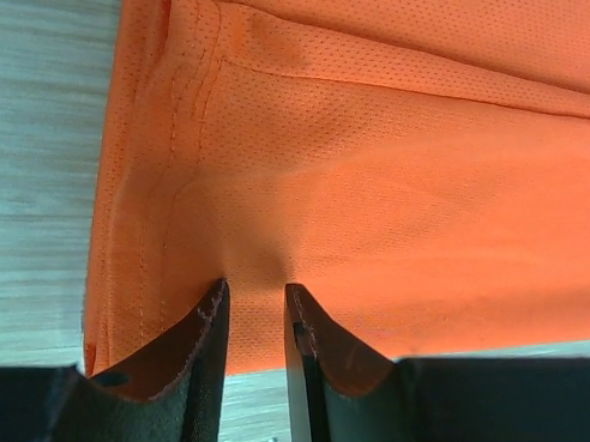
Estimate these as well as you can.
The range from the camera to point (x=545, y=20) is 5.5 inches.
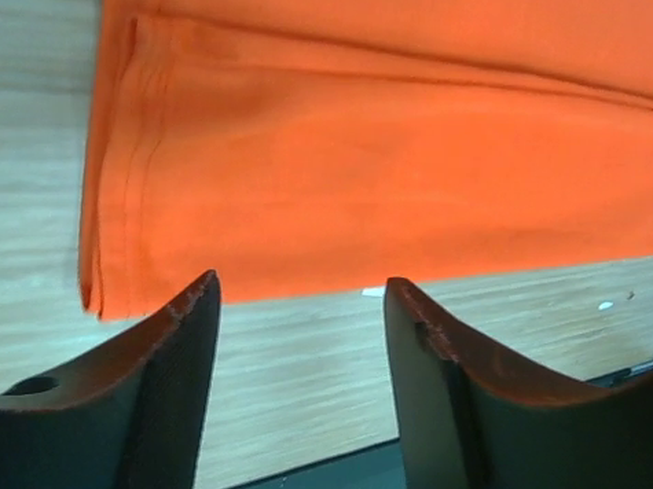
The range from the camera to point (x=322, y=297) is 10.6 inches.
